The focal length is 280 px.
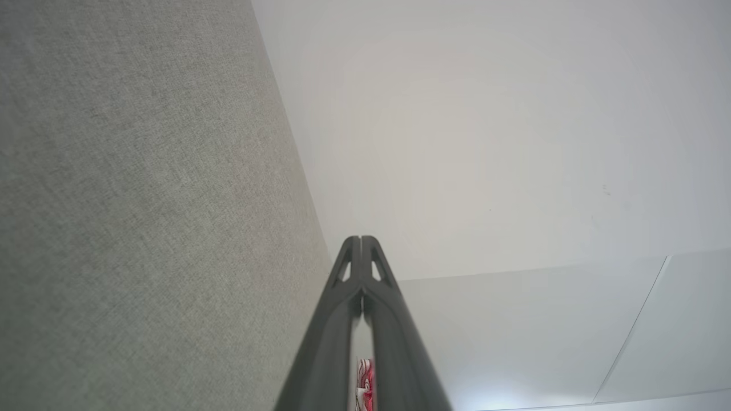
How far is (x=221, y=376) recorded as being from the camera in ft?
0.631

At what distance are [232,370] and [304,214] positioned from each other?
234 mm

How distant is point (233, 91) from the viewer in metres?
0.255

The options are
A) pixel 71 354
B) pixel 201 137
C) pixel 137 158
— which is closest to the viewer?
pixel 71 354

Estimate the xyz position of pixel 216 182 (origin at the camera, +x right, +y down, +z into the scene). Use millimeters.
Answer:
(-114, -28, 210)

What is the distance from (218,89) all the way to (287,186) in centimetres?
14.5

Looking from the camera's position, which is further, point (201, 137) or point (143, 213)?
point (201, 137)

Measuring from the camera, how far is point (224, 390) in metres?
0.193

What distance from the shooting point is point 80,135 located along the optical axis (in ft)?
0.400

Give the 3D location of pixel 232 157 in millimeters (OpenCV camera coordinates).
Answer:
(-113, -53, 235)

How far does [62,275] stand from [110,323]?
0.104ft

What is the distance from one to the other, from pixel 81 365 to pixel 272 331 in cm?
15.5

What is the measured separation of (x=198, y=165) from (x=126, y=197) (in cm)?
6.0

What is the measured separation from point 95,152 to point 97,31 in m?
0.065

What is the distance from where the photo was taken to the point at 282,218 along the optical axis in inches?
12.59

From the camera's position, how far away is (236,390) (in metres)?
0.204

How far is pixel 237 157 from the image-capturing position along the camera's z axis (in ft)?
0.795

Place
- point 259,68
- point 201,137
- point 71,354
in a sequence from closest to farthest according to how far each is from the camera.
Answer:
point 71,354 → point 201,137 → point 259,68

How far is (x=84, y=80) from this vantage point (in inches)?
4.93

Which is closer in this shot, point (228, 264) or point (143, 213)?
point (143, 213)

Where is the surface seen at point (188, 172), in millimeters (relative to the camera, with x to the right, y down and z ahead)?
(-119, -32, 184)

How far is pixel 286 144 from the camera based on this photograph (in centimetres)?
37.5

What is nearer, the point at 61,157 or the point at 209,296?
the point at 61,157
